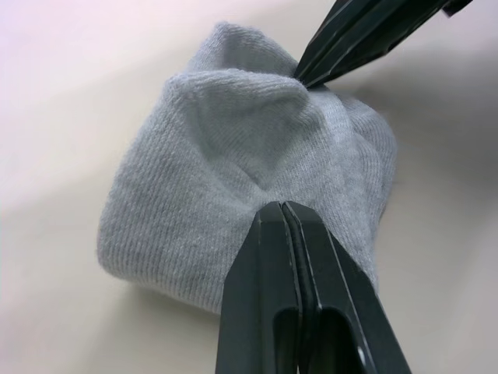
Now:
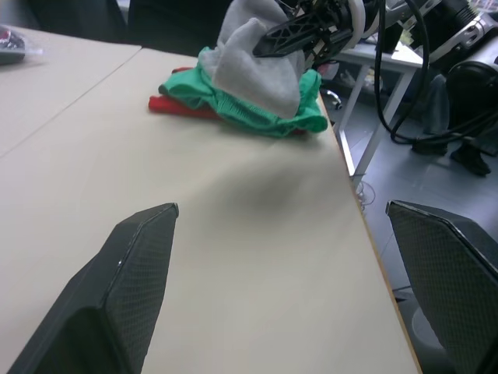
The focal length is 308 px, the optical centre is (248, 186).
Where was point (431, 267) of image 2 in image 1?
on the gripper
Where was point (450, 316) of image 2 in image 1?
on the gripper
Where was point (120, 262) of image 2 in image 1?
on the gripper
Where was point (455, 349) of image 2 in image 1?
on the gripper
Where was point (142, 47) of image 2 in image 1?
out of view
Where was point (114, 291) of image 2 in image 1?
on the gripper
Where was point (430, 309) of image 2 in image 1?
on the gripper
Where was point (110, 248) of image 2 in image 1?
on the gripper
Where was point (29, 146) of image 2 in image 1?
out of view
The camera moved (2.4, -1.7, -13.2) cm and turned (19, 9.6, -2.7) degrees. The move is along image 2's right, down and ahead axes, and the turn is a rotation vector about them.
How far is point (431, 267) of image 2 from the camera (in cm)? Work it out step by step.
Same point in image 1: it moves with the camera, so can't triangulate
Depth ≈ 7.6 cm
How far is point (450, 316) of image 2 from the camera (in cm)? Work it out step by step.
Same point in image 1: it moves with the camera, so can't triangulate
Depth ≈ 7.0 cm
